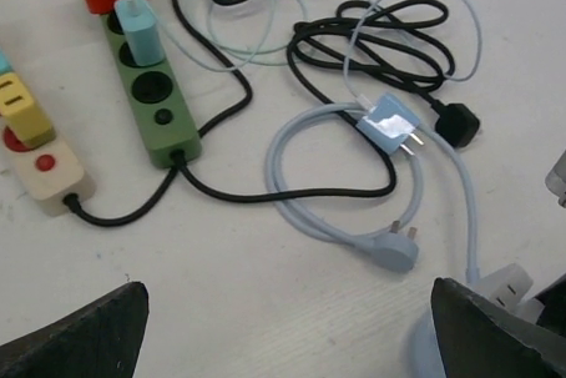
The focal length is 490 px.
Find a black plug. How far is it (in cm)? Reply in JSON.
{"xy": [456, 125], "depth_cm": 45.0}
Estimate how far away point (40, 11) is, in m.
0.498
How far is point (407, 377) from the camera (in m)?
0.373
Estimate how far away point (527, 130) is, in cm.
48.9
